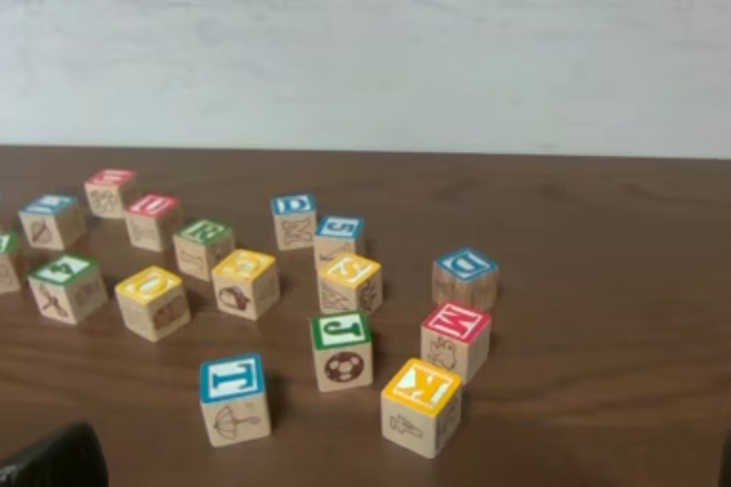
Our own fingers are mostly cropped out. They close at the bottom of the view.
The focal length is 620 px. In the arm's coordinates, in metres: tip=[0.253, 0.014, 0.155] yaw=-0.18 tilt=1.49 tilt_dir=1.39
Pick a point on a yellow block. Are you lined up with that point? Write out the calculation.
Yellow block: pixel (423, 387)
Spot straight below the gripper: below the picture
Error right in the picture ~ 0.005 m
Error up in the picture ~ 0.162 m
Picture right, in the arm's axes = (cos(yaw), sin(yaw)) = (cos(-0.18), sin(-0.18)) = (0.984, -0.179)
Picture up, in the arm's axes = (-sin(yaw), cos(yaw)) = (0.179, 0.984)
Move = error right * picture right + error up * picture up = 0.005 * (0.984, -0.179) + 0.162 * (0.179, 0.984) = (0.034, 0.159) m
Target = tip + move = (0.253, 0.014) + (0.034, 0.159) = (0.287, 0.173) m
Length of the move = sqrt(0.034**2 + 0.159**2) = 0.163 m
Lined up (within 0.02 m)? 0.163 >= 0.02, so no
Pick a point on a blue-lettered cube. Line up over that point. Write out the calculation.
Blue-lettered cube: pixel (465, 271)
Spot straight below the gripper: below the picture
Error right in the picture ~ 0.033 m
Error up in the picture ~ 0.261 m
Picture right, in the arm's axes = (cos(yaw), sin(yaw)) = (cos(-0.18), sin(-0.18)) = (0.984, -0.179)
Picture up, in the arm's axes = (-sin(yaw), cos(yaw)) = (0.179, 0.984)
Move = error right * picture right + error up * picture up = 0.033 * (0.984, -0.179) + 0.261 * (0.179, 0.984) = (0.079, 0.251) m
Target = tip + move = (0.253, 0.014) + (0.079, 0.251) = (0.332, 0.265) m
Length of the move = sqrt(0.079**2 + 0.251**2) = 0.263 m
Lined up to begin with (within 0.02 m)? 0.263 >= 0.02, so no
